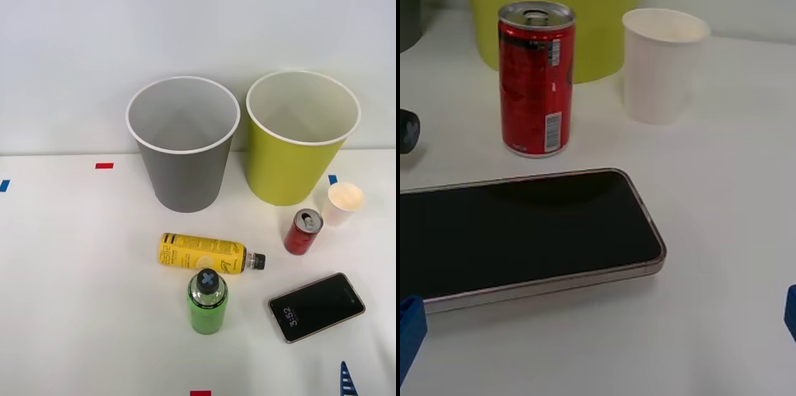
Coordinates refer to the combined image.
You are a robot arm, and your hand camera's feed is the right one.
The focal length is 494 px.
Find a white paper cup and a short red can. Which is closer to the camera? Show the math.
White paper cup: pixel (662, 64), depth ≈ 38.7 cm
Short red can: pixel (536, 80), depth ≈ 33.4 cm
Comparison: 33.4 < 38.7
Closer to the camera: short red can
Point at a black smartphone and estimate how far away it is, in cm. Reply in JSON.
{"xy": [496, 237], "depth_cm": 25.7}
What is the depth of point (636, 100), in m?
0.421
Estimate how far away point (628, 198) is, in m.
0.291
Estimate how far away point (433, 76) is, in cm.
46.3
